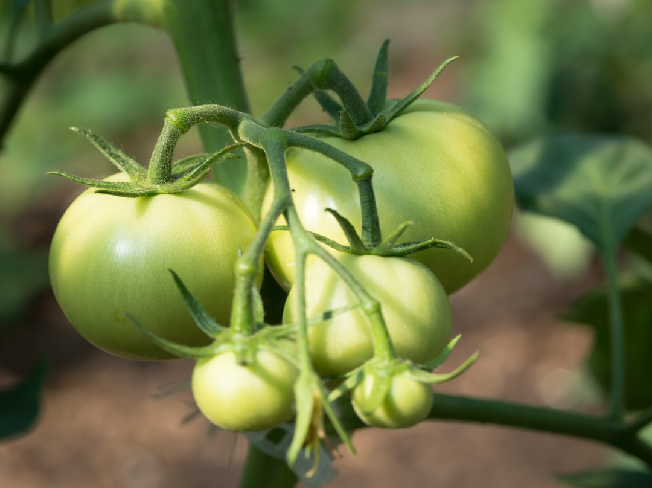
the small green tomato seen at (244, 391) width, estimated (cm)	2.7
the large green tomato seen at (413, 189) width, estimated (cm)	8.1
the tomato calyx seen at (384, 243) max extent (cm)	5.9
